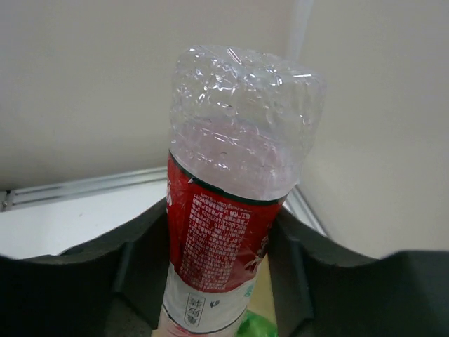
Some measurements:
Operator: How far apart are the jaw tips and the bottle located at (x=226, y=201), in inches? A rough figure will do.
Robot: 2 in
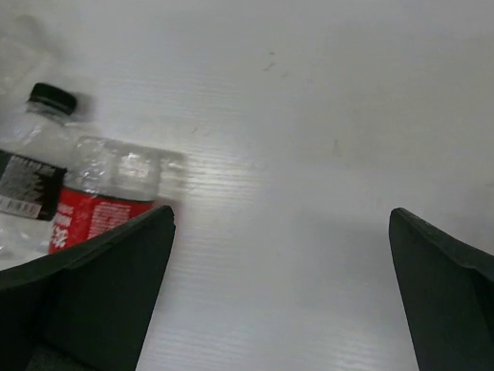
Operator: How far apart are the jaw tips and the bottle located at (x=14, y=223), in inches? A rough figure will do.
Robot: 9 in
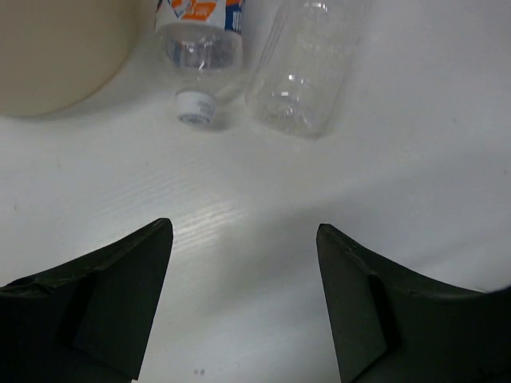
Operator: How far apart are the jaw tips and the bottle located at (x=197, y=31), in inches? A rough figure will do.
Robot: 6 in
